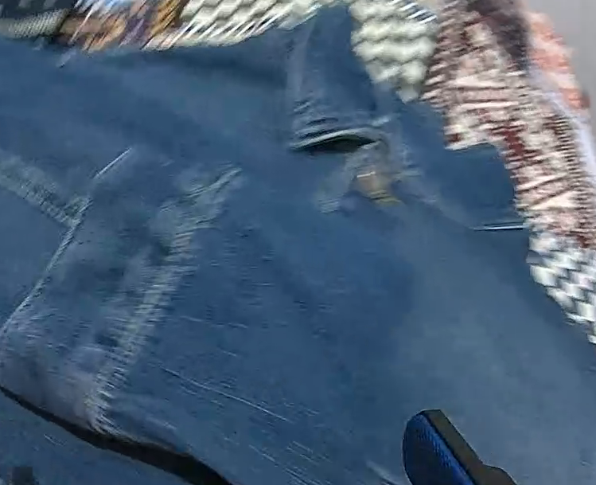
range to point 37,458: 0.132 m
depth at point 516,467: 0.190 m
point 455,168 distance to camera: 0.284 m
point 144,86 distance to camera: 0.233 m
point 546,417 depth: 0.210 m
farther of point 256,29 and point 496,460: point 256,29
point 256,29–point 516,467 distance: 0.309 m
